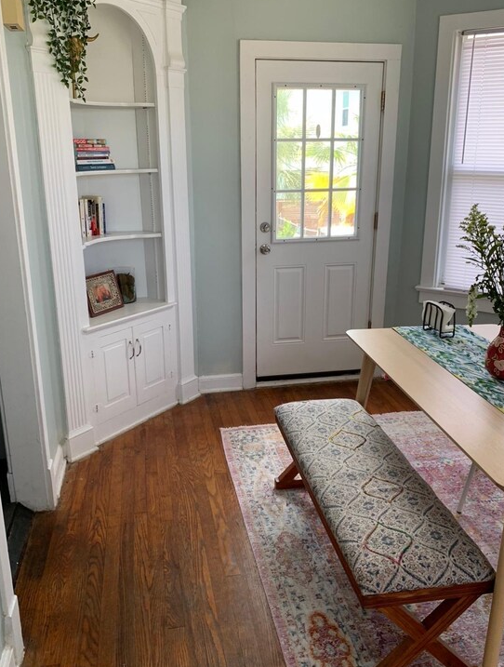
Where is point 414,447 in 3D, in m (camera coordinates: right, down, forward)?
(0.87, 0.61, 3.21)

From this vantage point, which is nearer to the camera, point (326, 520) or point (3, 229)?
point (326, 520)

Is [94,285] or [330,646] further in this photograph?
[94,285]

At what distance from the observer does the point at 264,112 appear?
11.8 feet

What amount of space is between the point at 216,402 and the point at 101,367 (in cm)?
89

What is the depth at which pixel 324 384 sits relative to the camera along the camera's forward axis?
4131mm

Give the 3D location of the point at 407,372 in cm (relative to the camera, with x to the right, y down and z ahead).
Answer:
(59, 15, 225)

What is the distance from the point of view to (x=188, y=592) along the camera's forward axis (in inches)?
86.7

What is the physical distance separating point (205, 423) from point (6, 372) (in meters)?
1.37

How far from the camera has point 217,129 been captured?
3571mm

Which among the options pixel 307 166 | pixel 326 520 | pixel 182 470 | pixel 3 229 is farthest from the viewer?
pixel 307 166

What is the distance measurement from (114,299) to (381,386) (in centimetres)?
189

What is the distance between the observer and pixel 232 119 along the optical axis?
3.58m

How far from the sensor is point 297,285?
3959 millimetres

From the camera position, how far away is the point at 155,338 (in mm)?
3533

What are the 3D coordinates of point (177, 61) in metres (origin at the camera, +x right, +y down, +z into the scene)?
(-0.41, -1.48, 3.26)

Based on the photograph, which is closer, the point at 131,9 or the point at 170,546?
the point at 170,546

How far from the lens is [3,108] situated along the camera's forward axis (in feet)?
7.15

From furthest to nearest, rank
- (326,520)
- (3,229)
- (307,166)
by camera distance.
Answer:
(307,166), (3,229), (326,520)

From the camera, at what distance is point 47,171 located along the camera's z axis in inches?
108

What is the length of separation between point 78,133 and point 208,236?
0.95 meters

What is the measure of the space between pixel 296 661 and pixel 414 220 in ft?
9.23

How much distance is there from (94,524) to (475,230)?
196 centimetres
